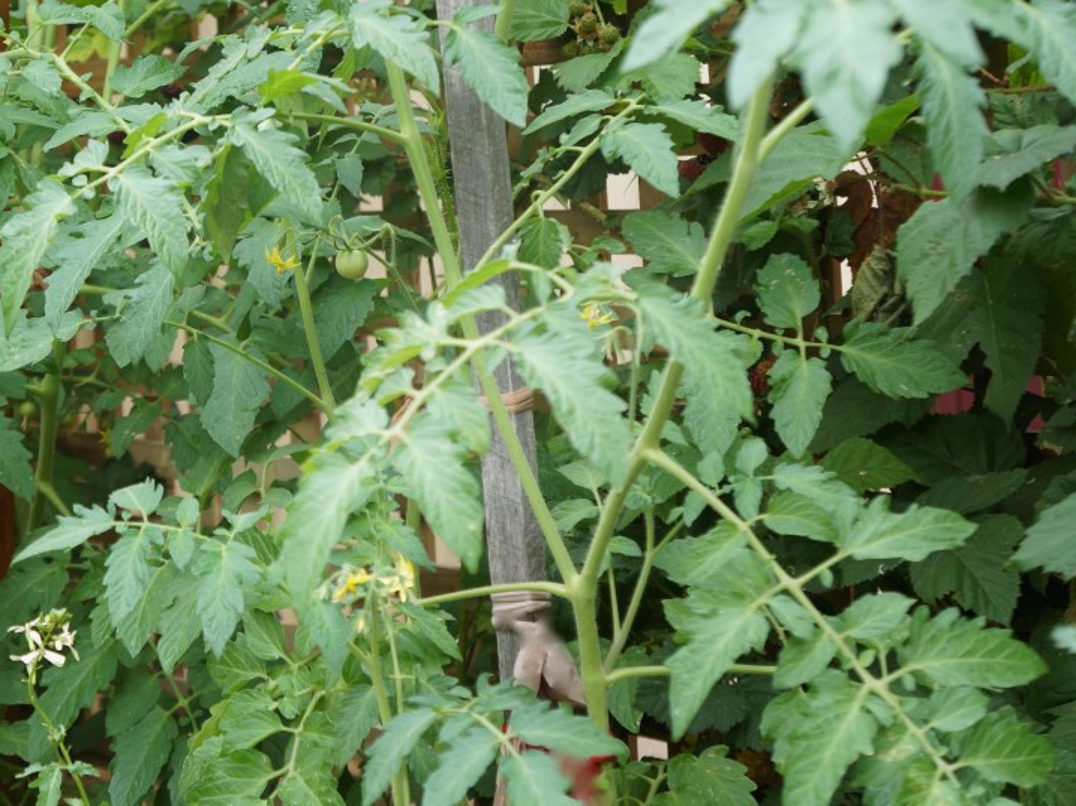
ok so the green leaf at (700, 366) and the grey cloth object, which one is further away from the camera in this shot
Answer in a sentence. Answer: Of the green leaf at (700, 366) and the grey cloth object, the more remote from the camera is the grey cloth object.
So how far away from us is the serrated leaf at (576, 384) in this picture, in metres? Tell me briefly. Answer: The serrated leaf at (576, 384) sits 1.03 m from the camera.
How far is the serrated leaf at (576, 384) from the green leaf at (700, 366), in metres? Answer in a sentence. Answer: The estimated distance from the green leaf at (700, 366) to the serrated leaf at (576, 384) is 0.07 m.
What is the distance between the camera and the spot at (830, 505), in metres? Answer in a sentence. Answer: In this image, the depth of the spot at (830, 505) is roughly 1.22 m.
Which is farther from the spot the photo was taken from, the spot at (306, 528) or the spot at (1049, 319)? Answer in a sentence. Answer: Of the spot at (306, 528) and the spot at (1049, 319), the more remote from the camera is the spot at (1049, 319).
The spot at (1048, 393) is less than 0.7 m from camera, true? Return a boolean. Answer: false
